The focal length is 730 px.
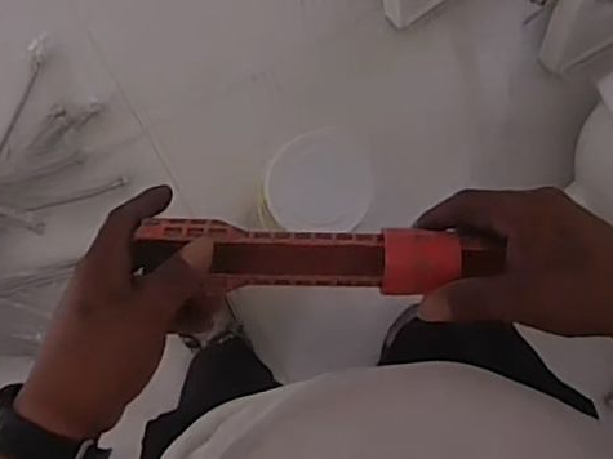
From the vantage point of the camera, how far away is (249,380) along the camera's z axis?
1021mm

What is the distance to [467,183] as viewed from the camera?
161.9 centimetres

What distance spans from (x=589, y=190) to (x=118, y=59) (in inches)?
37.99

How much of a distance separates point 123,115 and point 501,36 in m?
0.760

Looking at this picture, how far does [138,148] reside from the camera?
1335 mm

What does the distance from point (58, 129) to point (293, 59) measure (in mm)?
540

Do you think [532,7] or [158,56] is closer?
[532,7]

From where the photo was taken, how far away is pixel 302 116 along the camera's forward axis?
160.0cm

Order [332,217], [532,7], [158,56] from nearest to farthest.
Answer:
1. [332,217]
2. [532,7]
3. [158,56]

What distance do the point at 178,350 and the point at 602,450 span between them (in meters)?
1.067

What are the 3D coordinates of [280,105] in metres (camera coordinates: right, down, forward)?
(-0.056, -0.272, 1.592)

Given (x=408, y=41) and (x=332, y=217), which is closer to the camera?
(x=332, y=217)

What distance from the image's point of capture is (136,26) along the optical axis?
4.966 ft

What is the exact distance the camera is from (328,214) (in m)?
1.192

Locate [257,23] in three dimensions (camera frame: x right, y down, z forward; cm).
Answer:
(-10.6, -44.5, 157.2)

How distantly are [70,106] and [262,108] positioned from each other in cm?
44.8

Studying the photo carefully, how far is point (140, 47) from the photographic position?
1.523 meters

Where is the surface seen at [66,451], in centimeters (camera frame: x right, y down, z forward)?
(-12.6, 11.6, 38.1)

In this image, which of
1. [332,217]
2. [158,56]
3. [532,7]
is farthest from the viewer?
[158,56]

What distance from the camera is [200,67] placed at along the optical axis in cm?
157.4

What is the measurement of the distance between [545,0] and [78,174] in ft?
2.968

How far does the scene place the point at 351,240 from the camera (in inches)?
17.69

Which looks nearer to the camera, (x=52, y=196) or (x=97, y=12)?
(x=52, y=196)
